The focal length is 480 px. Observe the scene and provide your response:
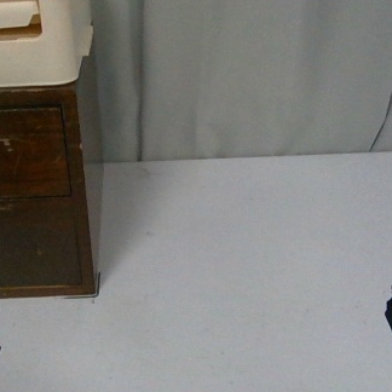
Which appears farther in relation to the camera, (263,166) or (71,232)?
(263,166)

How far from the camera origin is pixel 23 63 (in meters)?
0.334

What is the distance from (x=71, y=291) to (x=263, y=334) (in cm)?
18.1

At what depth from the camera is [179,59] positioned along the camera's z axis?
59.7 centimetres

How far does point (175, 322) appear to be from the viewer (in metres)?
0.448

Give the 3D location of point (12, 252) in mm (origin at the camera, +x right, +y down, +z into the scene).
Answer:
(-164, 51, 416)

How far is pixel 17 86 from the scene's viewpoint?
34.3 centimetres

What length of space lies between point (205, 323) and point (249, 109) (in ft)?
1.050

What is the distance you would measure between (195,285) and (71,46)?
264mm

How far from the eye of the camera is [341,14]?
23.60 inches

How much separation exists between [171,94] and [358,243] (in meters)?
0.288

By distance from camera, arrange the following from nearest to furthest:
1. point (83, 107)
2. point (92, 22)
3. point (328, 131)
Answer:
1. point (83, 107)
2. point (92, 22)
3. point (328, 131)

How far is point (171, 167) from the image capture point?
2.248 feet

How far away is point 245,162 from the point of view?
71.1cm

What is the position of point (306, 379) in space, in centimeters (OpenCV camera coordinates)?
(8.9, 14.9, 40.8)

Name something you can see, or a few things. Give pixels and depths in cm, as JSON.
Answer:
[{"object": "drawer", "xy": [32, 145], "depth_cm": 36.6}]

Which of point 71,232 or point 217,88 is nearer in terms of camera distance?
point 71,232

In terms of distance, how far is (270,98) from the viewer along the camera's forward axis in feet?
2.144
